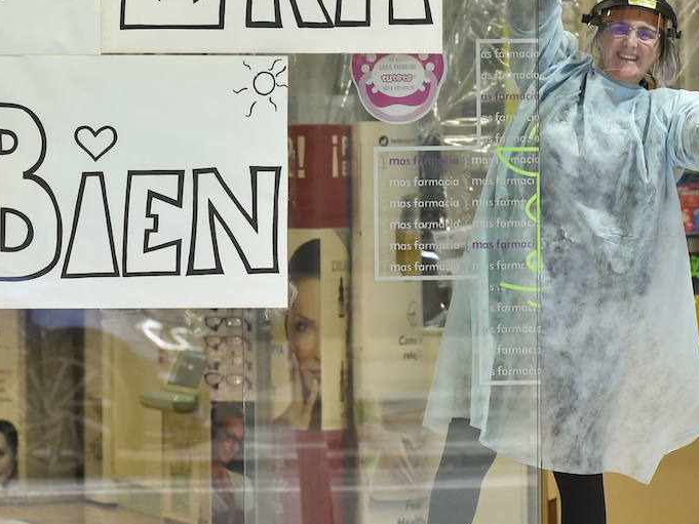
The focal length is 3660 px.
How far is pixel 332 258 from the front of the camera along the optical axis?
8149mm

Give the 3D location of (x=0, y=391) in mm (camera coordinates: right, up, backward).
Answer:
(-1162, -431, -12159)

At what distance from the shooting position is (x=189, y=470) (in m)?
8.84

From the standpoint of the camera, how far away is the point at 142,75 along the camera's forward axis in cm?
796

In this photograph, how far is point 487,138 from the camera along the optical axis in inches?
322

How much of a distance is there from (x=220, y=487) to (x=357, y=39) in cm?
113

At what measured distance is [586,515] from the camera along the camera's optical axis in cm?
838

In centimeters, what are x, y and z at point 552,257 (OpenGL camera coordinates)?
(46, 1, -832)

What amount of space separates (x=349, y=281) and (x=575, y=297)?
55 centimetres

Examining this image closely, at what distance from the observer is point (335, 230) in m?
8.14

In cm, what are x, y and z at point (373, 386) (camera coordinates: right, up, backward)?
(5, -28, -824)

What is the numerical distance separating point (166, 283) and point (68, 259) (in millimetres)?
224

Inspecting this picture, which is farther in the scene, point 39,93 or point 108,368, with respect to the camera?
point 108,368

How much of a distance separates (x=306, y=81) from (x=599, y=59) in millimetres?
938

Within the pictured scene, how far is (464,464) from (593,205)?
0.67m

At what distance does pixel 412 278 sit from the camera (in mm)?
8177

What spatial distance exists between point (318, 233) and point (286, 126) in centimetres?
25

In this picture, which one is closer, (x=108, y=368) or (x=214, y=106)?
(x=214, y=106)

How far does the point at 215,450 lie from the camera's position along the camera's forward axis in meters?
8.47

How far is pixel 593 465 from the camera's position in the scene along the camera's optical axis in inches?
329

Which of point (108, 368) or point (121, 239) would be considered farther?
point (108, 368)
